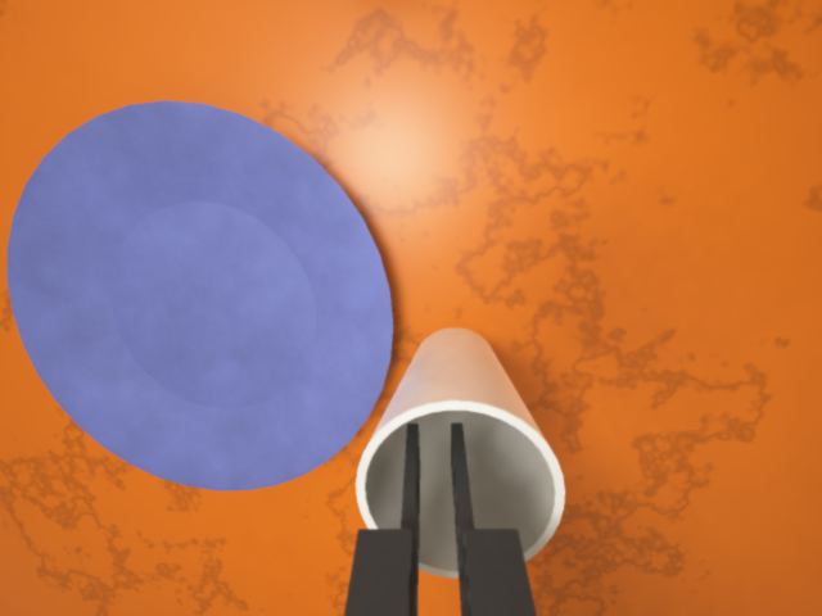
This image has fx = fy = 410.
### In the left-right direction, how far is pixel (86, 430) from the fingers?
21.2 centimeters left

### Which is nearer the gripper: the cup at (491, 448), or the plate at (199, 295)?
the cup

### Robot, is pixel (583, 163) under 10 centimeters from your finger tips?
nope

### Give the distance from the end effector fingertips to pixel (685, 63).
about 20.9 centimeters

